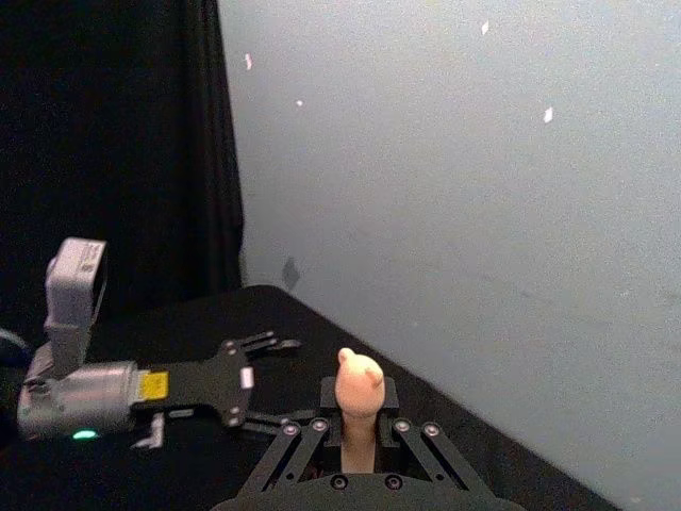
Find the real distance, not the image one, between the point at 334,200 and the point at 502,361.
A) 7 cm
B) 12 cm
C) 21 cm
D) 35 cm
D
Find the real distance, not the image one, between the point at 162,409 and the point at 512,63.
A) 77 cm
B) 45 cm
B
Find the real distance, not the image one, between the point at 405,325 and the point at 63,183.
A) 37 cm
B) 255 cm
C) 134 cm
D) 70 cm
D
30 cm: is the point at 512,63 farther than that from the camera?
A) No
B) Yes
B
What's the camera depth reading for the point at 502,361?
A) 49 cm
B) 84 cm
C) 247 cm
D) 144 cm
A
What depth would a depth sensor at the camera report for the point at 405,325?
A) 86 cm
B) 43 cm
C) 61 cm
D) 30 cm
C
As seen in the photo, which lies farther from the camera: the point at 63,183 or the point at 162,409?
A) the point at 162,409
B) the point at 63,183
B
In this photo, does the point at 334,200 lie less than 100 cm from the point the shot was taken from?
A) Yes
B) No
A
